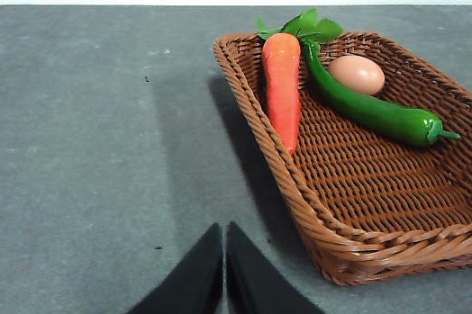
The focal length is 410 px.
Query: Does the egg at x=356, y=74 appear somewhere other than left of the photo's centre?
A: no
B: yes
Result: B
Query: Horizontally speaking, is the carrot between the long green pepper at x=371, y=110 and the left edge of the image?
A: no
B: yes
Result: B
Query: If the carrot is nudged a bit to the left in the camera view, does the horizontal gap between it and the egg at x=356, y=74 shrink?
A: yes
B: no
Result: B
